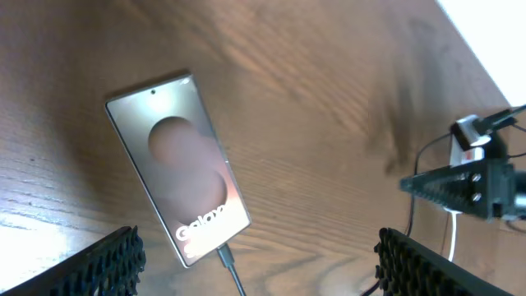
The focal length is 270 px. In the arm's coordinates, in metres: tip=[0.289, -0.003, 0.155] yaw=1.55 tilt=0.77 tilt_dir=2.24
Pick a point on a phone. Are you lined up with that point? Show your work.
Phone: at (159, 118)
Spot straight below the gripper: (149, 186)
Offset right in the picture ≈ 0.008 m
Offset up in the picture ≈ 0.058 m
Picture right, in the arm's axes = (cos(yaw), sin(yaw)) = (cos(1.55), sin(1.55)) = (0.021, 1.000)
Picture up, in the arm's axes = (-sin(yaw), cos(yaw)) = (-1.000, 0.021)
Move = offset right × picture right + offset up × picture up = 0.008 × (0.021, 1.000) + 0.058 × (-1.000, 0.021) = (-0.058, 0.009) m
New position = tip + move = (0.289, -0.003) + (-0.058, 0.009) = (0.231, 0.006) m
Distance to move = √((-0.058)² + 0.009²) = 0.059 m
Lined up (within 0.02 m)? 0.059 ≥ 0.02, so no
